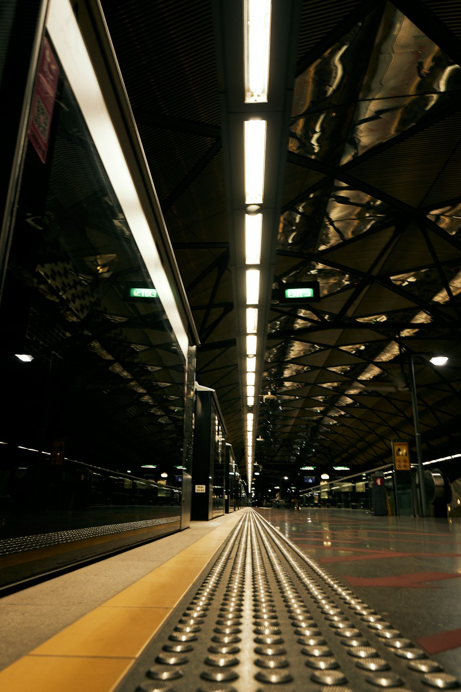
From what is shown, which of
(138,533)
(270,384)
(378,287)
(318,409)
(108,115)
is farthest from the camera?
(318,409)

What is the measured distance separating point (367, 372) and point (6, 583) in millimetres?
27139

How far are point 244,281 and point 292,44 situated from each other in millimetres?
6602

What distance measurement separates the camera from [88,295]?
3.25m

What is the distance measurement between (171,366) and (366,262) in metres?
10.4

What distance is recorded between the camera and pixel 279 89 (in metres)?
5.75

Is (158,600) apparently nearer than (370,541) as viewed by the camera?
Yes

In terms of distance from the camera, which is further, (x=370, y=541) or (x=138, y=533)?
(x=370, y=541)

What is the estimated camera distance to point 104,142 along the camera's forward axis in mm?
3418

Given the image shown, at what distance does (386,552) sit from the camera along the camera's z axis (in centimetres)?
477

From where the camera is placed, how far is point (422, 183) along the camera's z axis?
1148 centimetres

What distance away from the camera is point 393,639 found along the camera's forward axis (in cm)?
152

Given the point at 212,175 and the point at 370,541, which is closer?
the point at 370,541

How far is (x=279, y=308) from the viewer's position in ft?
57.6

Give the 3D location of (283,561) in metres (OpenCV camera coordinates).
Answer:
(0.43, 1.75, 3.70)

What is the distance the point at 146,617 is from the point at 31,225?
1756mm

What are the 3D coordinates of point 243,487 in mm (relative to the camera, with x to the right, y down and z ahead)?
(2130, 23740, 76438)

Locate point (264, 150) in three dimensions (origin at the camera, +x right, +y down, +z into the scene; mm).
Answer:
(523, -3014, 7023)

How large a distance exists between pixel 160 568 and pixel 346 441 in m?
50.5

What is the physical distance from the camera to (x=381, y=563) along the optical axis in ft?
12.5

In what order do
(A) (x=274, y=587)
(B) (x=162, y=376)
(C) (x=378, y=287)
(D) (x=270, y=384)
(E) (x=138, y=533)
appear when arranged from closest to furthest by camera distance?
(A) (x=274, y=587) < (E) (x=138, y=533) < (B) (x=162, y=376) < (C) (x=378, y=287) < (D) (x=270, y=384)

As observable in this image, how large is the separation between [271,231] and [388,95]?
3420 mm

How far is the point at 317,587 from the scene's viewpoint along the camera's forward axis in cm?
251
